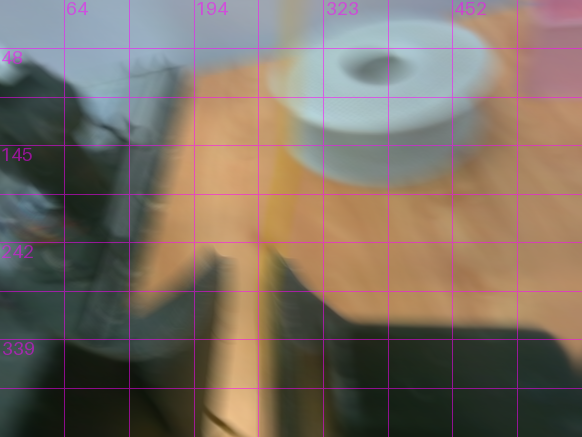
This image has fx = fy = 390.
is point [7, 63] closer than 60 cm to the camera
yes
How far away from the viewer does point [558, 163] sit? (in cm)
35 cm
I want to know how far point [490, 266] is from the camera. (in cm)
30 cm
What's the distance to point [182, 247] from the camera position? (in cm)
36 cm
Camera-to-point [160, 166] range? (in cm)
47 cm
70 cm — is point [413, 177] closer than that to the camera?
yes
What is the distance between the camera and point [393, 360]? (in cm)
3 cm
